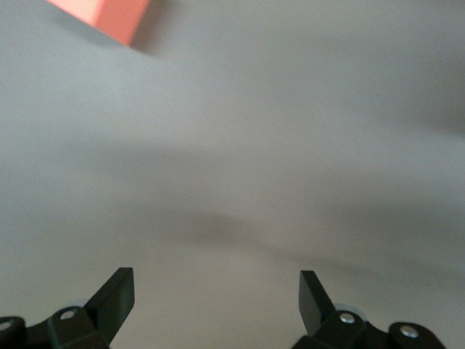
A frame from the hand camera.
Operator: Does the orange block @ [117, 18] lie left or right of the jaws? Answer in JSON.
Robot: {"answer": "left"}
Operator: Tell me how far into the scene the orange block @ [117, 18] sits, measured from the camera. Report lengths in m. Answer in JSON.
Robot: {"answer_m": 0.265}
